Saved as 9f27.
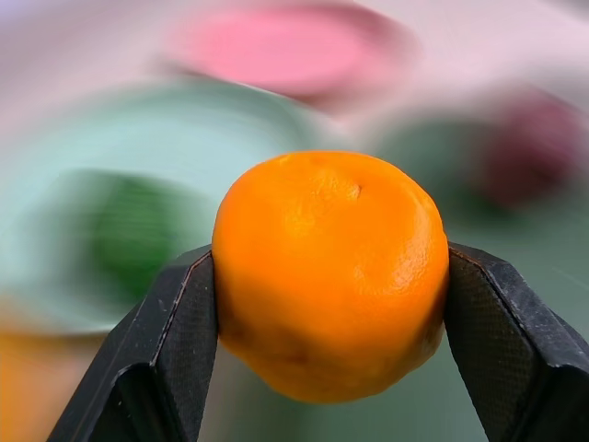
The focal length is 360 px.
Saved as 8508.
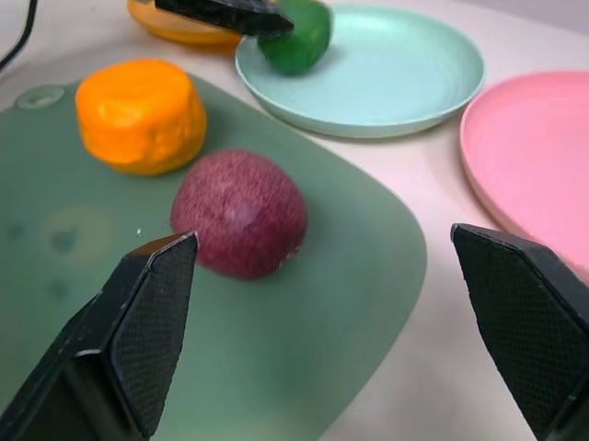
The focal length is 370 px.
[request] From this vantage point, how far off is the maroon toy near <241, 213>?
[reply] 14.9 cm
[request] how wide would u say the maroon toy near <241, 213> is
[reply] 6.0 cm
